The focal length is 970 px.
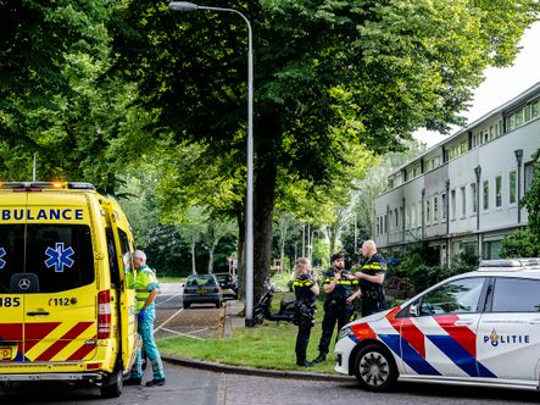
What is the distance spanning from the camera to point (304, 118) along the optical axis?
2760 cm

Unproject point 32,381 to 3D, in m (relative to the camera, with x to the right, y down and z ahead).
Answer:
(-2.73, 2.05, 11.19)

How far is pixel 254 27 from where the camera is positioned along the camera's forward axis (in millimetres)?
25477

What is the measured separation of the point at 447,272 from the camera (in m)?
29.3

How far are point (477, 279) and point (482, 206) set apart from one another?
29677 millimetres

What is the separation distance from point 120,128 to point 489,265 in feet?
71.1

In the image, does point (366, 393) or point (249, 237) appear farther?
point (249, 237)

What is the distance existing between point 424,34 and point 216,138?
701 centimetres

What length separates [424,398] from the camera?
12047 millimetres

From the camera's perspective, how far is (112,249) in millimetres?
11910

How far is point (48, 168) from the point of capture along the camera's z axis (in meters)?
35.4

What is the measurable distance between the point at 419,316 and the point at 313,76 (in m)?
12.1

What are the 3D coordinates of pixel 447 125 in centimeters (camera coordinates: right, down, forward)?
(544, -236, 2947)

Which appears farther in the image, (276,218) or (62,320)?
(276,218)

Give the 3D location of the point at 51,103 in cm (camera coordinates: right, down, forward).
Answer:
(-488, -223, 2183)

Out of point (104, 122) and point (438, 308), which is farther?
point (104, 122)

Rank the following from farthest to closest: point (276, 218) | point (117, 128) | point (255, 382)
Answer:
point (276, 218) > point (117, 128) > point (255, 382)

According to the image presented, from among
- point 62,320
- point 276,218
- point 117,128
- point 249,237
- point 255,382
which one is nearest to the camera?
point 62,320

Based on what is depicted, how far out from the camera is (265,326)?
2383cm

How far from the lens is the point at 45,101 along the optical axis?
21.7 m

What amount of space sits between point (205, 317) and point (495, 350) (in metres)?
21.0

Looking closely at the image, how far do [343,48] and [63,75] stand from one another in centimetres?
693

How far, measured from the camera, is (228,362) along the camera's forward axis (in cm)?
1579
